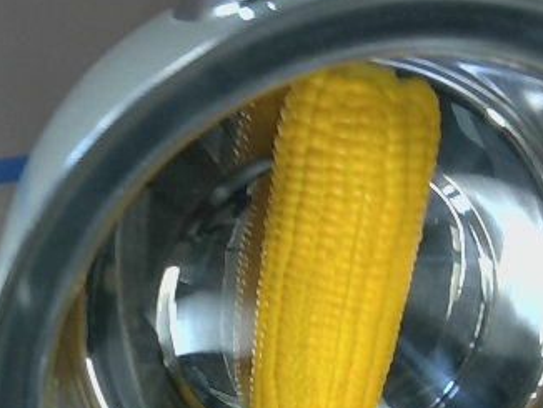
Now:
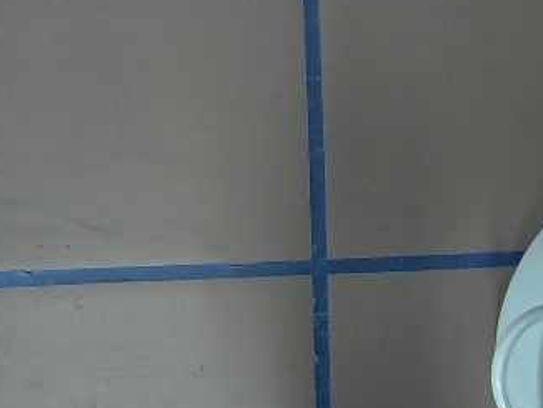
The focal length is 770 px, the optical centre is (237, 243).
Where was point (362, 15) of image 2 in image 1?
out of view
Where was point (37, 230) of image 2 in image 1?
out of view
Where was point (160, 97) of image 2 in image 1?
out of view
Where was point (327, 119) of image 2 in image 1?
out of view
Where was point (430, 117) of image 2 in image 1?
out of view
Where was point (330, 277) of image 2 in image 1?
out of view
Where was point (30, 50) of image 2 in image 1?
out of view
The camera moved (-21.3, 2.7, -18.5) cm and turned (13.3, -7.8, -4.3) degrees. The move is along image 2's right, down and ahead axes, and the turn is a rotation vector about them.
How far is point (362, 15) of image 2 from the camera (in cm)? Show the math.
In image 1: out of view, so can't triangulate
Depth ≈ 49.0 cm
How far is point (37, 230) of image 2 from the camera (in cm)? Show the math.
In image 1: out of view, so can't triangulate
Depth ≈ 49.9 cm
